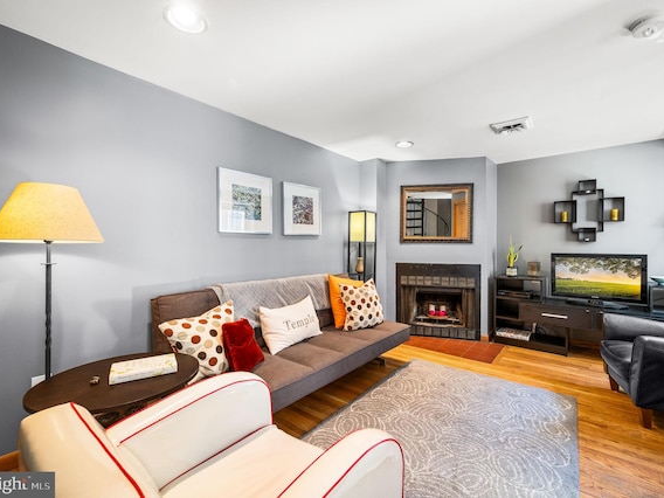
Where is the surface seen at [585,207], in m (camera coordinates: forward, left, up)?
(3.66, -3.08, 0.50)

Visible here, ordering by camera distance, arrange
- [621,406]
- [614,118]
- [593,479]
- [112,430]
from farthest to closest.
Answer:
[614,118]
[621,406]
[593,479]
[112,430]

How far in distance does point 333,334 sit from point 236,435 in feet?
5.23

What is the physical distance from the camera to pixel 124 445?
1026 mm

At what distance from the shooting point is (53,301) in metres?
1.93

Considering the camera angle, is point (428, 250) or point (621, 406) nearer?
point (621, 406)

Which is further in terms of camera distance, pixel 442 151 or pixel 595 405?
pixel 442 151

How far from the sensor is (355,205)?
4219 millimetres

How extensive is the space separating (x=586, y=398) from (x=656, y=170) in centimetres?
270

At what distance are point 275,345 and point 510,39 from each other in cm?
247

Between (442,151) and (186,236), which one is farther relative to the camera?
(442,151)

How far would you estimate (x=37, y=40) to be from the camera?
1877 millimetres

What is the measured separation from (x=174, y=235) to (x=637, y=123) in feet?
13.8

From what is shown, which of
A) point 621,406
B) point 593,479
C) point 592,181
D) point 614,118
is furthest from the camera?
point 592,181

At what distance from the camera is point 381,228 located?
426 centimetres

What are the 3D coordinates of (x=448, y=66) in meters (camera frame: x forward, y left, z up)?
(1.98, -0.75, 1.17)

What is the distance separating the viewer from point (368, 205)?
4232mm

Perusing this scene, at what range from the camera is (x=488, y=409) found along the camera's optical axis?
2271 millimetres

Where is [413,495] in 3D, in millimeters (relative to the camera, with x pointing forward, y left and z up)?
(1533, -405, -1213)

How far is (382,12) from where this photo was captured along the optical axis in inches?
60.8

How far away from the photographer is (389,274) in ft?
14.1

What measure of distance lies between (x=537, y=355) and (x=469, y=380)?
1.22m

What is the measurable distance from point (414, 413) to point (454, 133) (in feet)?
8.59
